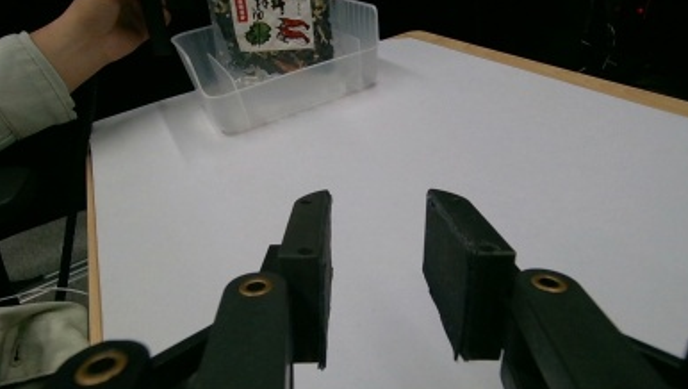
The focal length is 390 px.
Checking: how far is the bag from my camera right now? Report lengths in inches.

18.6

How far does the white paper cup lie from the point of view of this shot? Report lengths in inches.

No white paper cup visible.

